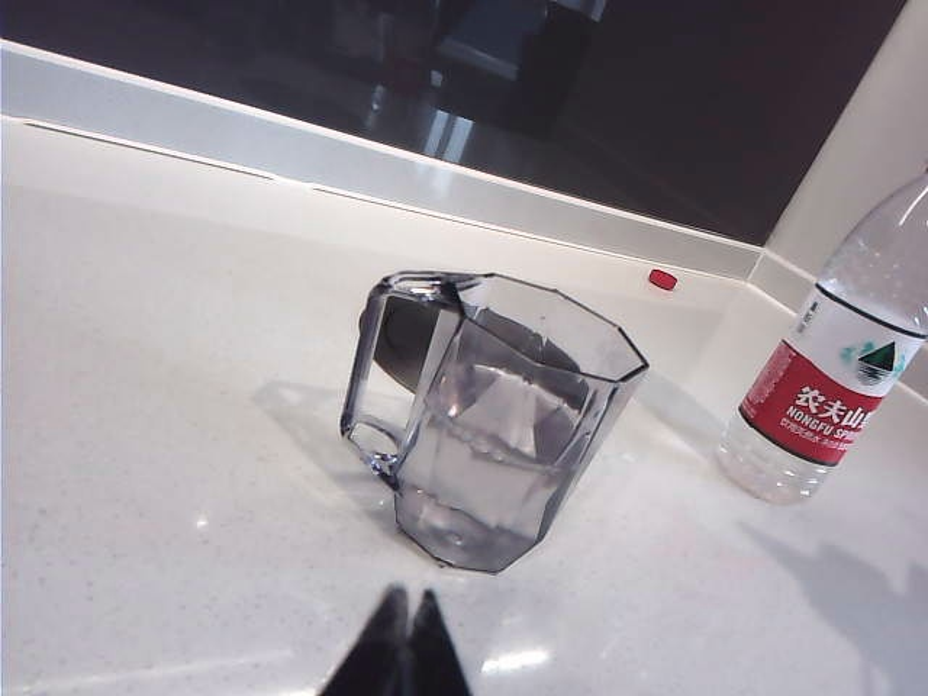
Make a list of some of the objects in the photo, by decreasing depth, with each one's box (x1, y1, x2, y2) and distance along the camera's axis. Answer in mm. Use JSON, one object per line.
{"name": "red bottle cap", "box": [648, 268, 677, 290], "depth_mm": 798}
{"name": "plastic water bottle", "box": [718, 174, 928, 503], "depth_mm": 362}
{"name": "clear plastic mug", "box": [341, 271, 648, 571], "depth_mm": 233}

